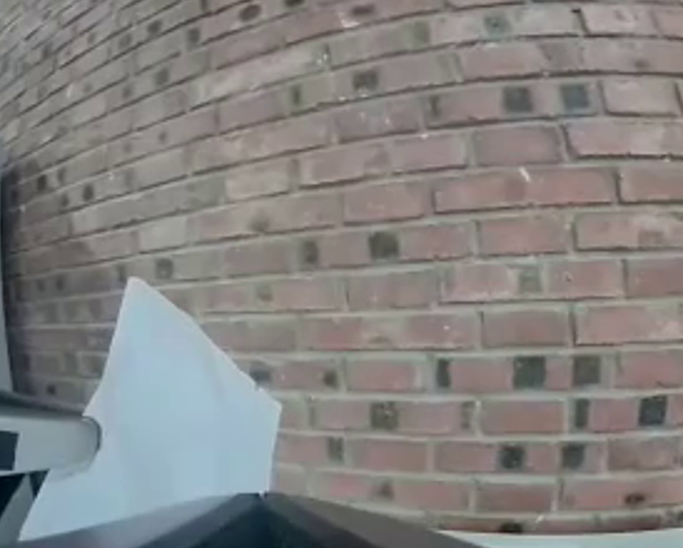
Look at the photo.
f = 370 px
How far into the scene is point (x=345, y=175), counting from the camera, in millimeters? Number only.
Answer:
527
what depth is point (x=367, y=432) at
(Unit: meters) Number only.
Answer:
0.512
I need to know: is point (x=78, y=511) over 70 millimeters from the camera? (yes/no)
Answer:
Yes
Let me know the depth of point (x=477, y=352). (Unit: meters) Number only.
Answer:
0.485
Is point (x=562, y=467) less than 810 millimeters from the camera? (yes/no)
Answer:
Yes
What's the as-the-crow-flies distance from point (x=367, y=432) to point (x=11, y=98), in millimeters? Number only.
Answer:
1152
